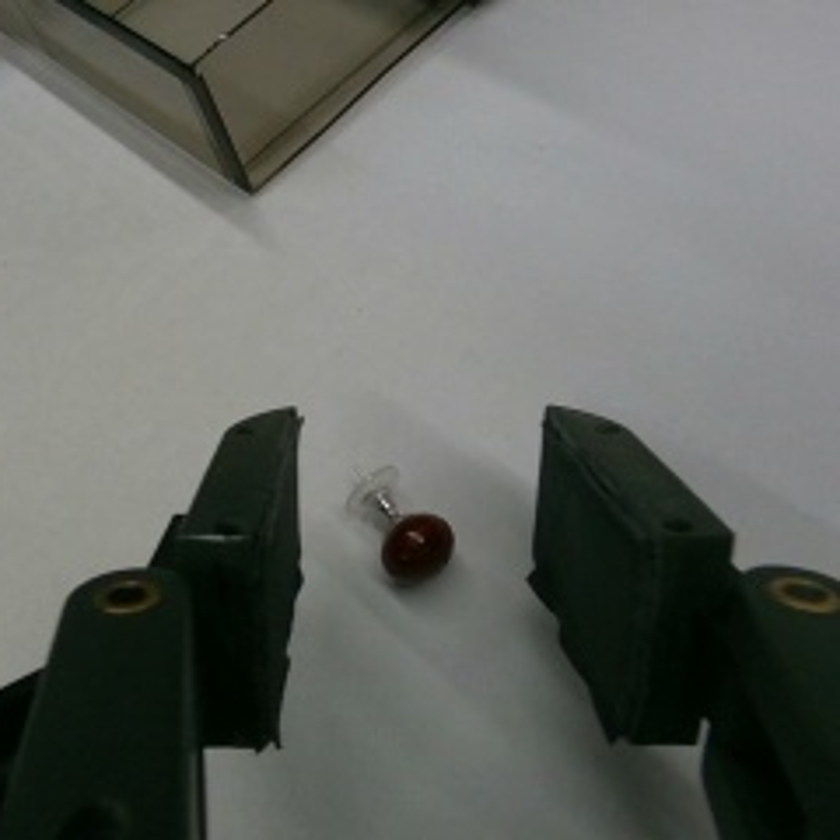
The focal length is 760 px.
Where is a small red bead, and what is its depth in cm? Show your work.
Location: (421, 537)
Edges: (383, 547), (453, 547)
Size in the image = 453 - 383 = 70 px
Physical size ≈ 1.0 cm
Depth = focal length · physical size / size in the image = 760 · 1.0 / 70 = 10.9 cm
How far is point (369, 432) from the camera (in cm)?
13.0
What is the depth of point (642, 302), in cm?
13.3
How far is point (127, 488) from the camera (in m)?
0.132
